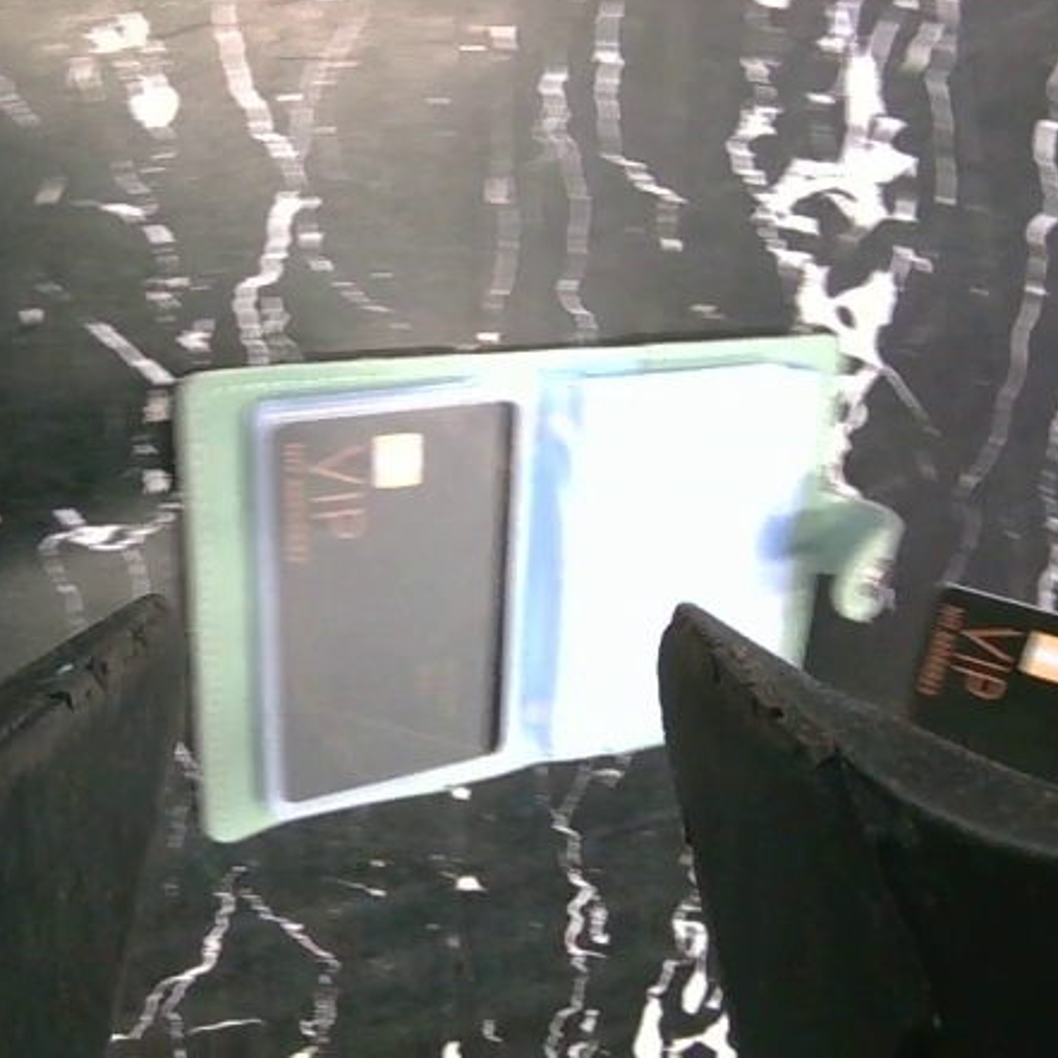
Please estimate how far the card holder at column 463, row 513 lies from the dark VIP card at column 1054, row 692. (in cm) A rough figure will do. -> 14 cm
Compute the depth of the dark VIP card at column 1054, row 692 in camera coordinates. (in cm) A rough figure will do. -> 23 cm
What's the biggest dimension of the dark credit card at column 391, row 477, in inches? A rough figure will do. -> 3 in
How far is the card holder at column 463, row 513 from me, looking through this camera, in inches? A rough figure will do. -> 9 in
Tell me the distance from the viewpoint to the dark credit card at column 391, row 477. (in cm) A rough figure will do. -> 21 cm
